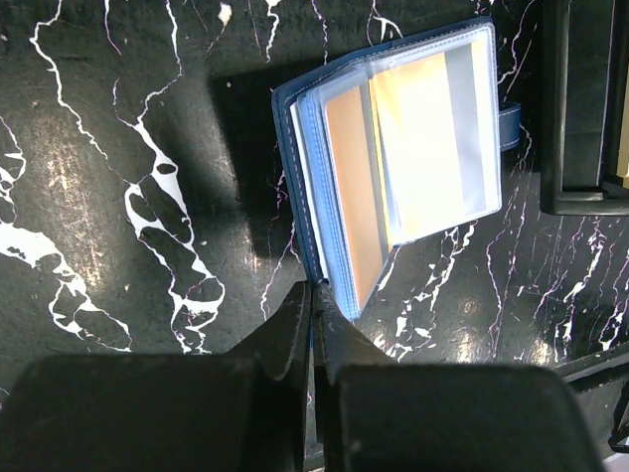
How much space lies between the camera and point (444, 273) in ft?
0.795

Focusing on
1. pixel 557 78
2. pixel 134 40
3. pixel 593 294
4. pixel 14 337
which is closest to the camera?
pixel 134 40

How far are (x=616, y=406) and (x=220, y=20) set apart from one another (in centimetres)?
16.8

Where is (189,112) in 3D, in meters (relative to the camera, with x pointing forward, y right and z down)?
(0.159, -0.051, -0.051)

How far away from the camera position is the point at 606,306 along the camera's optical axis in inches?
12.72

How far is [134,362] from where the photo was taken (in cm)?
3.4

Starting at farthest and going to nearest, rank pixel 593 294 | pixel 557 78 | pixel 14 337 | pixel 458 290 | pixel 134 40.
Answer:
1. pixel 593 294
2. pixel 458 290
3. pixel 557 78
4. pixel 14 337
5. pixel 134 40

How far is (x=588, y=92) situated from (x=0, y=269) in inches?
10.70

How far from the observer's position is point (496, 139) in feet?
0.634

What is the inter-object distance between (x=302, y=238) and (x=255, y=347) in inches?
2.17

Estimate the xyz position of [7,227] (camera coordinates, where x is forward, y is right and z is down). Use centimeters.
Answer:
(15.0, -12.0, -0.3)

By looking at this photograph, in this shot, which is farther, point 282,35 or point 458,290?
point 458,290

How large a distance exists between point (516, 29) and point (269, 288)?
0.611 feet

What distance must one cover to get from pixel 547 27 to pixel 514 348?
222 millimetres

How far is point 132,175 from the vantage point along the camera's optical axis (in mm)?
159

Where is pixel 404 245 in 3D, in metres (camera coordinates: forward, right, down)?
(0.224, 0.052, 0.006)

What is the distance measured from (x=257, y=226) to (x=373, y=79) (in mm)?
84

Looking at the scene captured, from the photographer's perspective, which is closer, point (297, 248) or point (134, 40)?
point (134, 40)

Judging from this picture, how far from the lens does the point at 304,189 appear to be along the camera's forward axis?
12.5 centimetres

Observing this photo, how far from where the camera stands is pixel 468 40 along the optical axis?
171 millimetres

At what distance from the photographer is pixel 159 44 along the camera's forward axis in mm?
147

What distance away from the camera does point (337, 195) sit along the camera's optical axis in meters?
0.131

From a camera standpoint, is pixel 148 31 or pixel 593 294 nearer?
pixel 148 31
